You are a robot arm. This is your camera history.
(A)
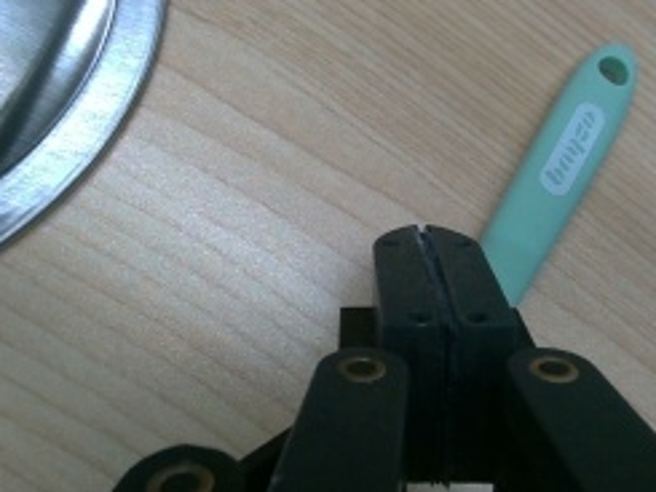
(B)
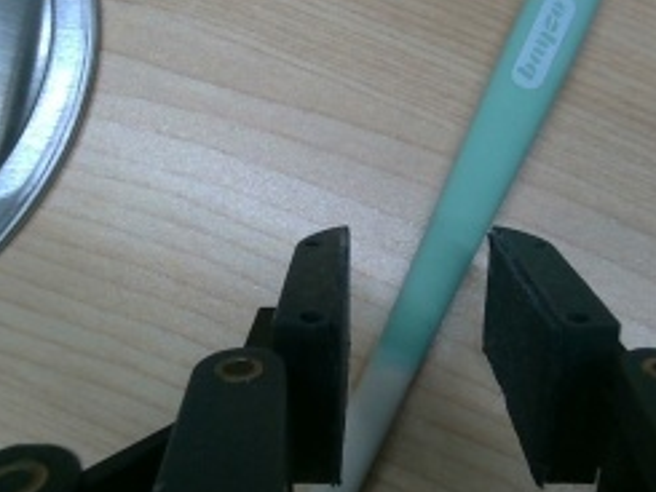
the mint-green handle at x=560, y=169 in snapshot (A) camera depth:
11.9 cm.
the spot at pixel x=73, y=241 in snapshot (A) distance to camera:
11.4 cm.
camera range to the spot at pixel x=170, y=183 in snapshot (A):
11.8 cm.
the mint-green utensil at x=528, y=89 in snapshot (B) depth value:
12.1 cm.
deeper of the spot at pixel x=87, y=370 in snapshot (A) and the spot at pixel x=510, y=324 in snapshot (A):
The spot at pixel x=87, y=370 in snapshot (A).
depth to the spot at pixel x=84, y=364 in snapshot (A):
10.9 cm.
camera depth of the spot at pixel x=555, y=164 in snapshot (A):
11.9 cm.
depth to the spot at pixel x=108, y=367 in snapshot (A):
10.9 cm.
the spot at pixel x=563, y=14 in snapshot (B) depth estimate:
12.3 cm.
